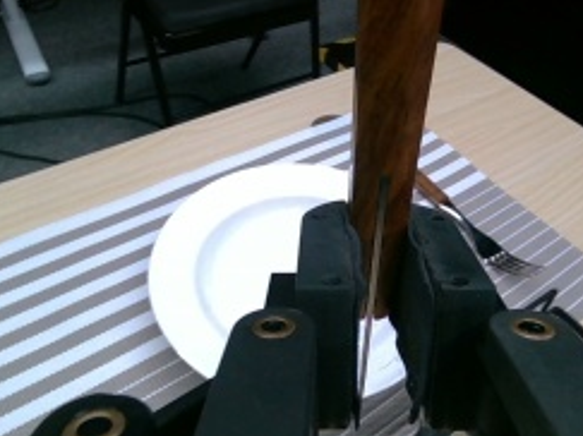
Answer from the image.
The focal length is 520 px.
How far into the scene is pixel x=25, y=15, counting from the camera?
That's 1824 mm.

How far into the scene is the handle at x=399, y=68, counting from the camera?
That's 73 mm.

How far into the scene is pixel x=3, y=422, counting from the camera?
That's 321 mm.

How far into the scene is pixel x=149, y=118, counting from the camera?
That's 1568 mm.

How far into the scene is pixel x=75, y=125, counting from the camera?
That's 1533 mm.

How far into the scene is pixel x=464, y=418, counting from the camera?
That's 81 mm.

